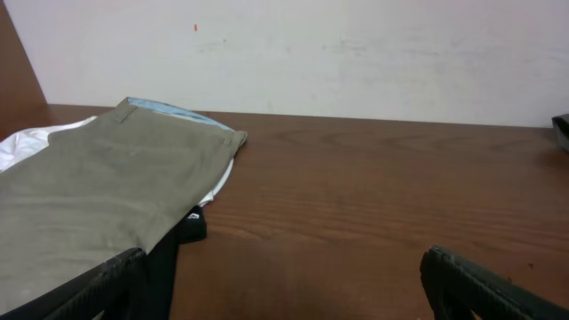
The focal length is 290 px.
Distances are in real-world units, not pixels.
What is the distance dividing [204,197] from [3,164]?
0.953 ft

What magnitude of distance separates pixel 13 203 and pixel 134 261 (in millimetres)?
295

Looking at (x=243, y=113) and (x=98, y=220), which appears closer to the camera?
(x=98, y=220)

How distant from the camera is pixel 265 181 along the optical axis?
1.351 feet

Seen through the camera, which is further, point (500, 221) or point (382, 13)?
point (382, 13)

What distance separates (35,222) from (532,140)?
77.0cm

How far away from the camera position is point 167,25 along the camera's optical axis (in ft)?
1.762

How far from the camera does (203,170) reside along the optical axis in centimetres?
38.3

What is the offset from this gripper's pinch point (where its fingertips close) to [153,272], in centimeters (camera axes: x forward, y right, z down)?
(17.6, -12.6, 7.2)

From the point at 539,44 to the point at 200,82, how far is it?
25.62 inches

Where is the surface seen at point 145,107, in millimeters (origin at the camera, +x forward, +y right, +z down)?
(508, -251, -95)

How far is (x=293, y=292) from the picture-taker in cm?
26.6

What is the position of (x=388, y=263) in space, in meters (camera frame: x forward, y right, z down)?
(0.298, 0.104, 0.107)

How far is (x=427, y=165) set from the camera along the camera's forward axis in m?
0.467

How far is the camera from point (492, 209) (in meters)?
0.378

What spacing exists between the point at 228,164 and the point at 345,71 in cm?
30.6

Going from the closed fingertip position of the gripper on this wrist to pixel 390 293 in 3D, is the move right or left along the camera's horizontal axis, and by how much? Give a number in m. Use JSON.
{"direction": "right", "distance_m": 0.098}

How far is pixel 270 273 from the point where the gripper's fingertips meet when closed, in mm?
204

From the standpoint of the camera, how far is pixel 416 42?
53.6cm

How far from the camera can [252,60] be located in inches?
22.28

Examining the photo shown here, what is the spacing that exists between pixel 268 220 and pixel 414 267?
16.5 cm

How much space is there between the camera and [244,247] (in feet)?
1.013

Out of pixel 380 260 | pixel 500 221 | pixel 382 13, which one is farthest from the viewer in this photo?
pixel 382 13

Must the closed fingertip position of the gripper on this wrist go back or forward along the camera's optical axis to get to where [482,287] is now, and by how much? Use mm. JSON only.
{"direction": "back", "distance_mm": 27}

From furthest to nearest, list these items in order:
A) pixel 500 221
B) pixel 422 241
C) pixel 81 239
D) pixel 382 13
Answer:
pixel 382 13
pixel 500 221
pixel 422 241
pixel 81 239

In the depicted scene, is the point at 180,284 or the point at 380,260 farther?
the point at 380,260

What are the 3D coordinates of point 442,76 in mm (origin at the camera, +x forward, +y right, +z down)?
(567, 306, -167)
